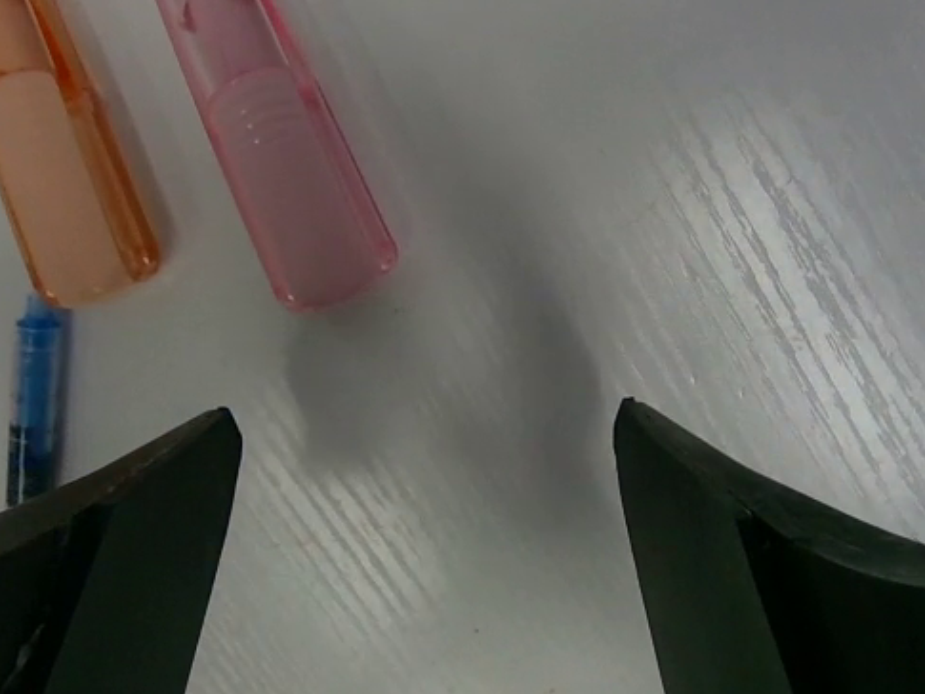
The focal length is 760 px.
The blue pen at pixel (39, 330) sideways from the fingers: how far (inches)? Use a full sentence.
Lining my fingers up with the blue pen at pixel (39, 330) takes a sideways move of 3.4 in to the left.
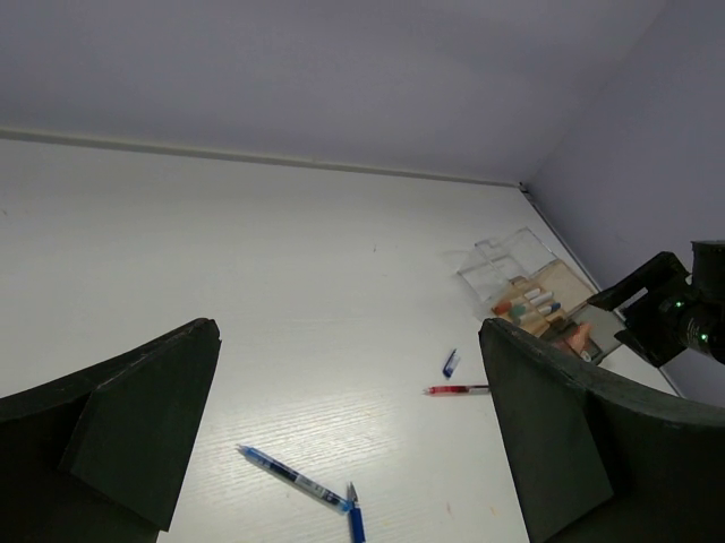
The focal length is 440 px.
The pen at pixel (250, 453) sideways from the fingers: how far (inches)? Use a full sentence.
Lining my fingers up with the pen at pixel (250, 453) takes a sideways move of 4.0 in to the left.
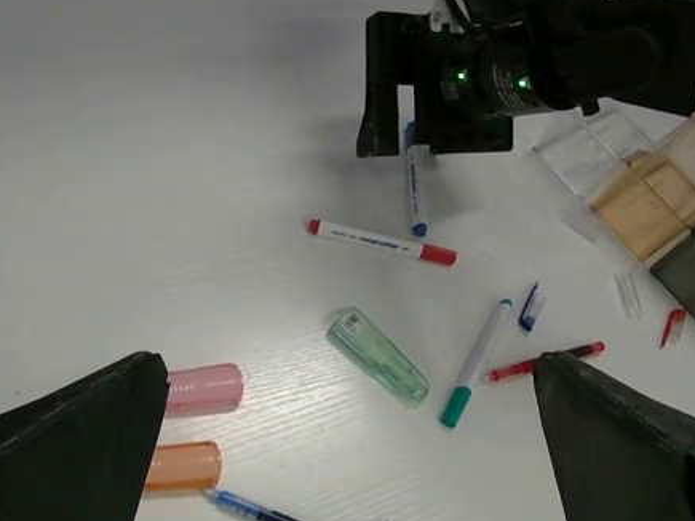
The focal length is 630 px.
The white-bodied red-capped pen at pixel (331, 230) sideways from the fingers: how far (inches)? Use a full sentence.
Lining my fingers up with the white-bodied red-capped pen at pixel (331, 230) takes a sideways move of 1.0 in to the left.
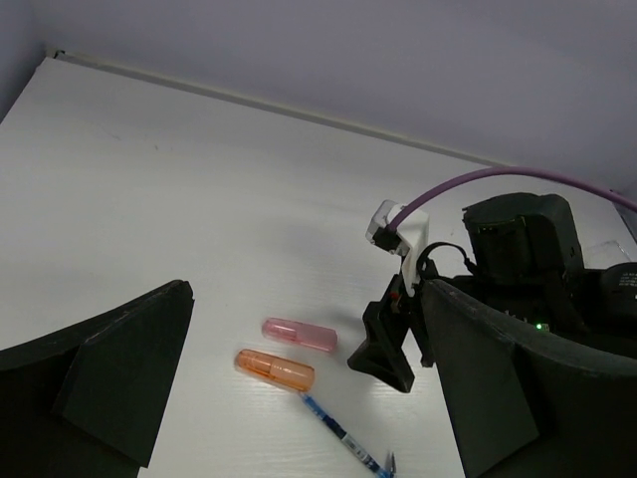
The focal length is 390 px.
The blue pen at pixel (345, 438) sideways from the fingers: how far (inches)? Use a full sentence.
Lining my fingers up with the blue pen at pixel (345, 438) takes a sideways move of 1.2 in to the right.
